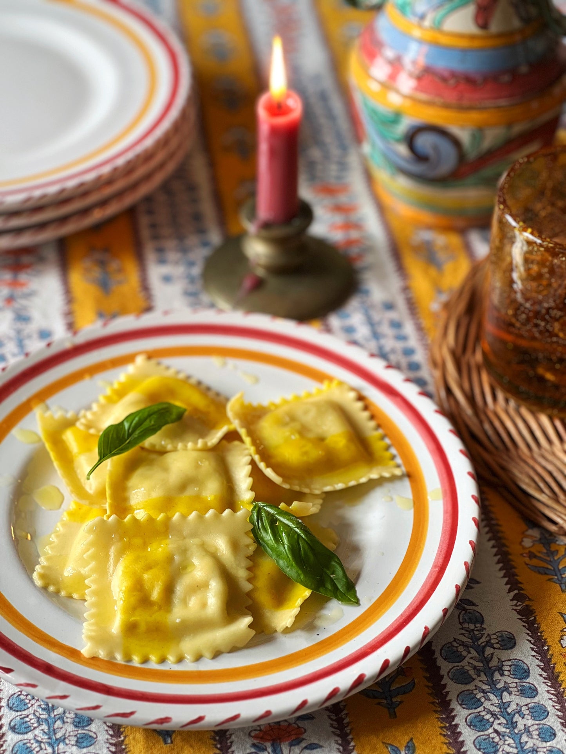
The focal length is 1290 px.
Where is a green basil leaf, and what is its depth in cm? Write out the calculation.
Location: (300, 553)
Endpoints: (252, 509), (358, 604)
Size in the image = sqrt((358 - 252)^2 + (604 - 509)^2) = 142 px
True size: about 6.3 cm
Distance = focal length * true size / size in the image = 1290 * 6.3 / 142 = 57.2 cm
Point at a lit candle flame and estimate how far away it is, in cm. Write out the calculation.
Location: (277, 72)
Endpoints: (277, 35), (278, 102)
Size in the image = sqrt((278 - 277)^2 + (102 - 35)^2) = 67 px
True size: about 3.6 cm
Distance = focal length * true size / size in the image = 1290 * 3.6 / 67 = 69.3 cm
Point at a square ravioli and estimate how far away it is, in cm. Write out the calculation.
Location: (315, 439)
Endpoints: (230, 418), (391, 454)
Size in the image = sqrt((391 - 230)^2 + (454 - 418)^2) = 165 px
True size: about 8.1 cm
Distance = focal length * true size / size in the image = 1290 * 8.1 / 165 = 63.3 cm
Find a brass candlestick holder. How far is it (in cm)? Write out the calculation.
Location: (278, 270)
Endpoints: (206, 264), (354, 276)
Size in the image = sqrt((354 - 206)^2 + (276 - 264)^2) = 148 px
True size: about 8.8 cm
Distance = focal length * true size / size in the image = 1290 * 8.8 / 148 = 76.7 cm
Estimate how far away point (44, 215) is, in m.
0.737
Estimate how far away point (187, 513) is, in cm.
59.2
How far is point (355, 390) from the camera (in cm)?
66.5
